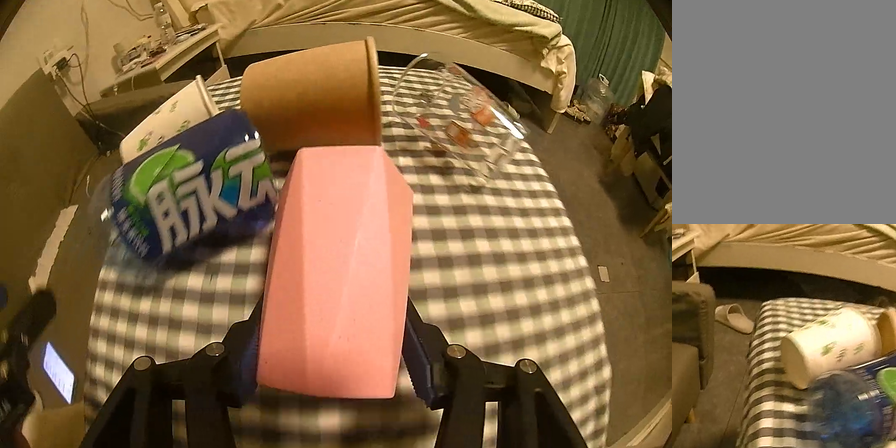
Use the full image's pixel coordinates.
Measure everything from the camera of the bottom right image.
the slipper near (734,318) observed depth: 127 cm
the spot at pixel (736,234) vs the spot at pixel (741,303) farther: The spot at pixel (741,303)
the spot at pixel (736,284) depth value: 168 cm
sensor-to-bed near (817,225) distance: 118 cm
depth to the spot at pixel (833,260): 125 cm
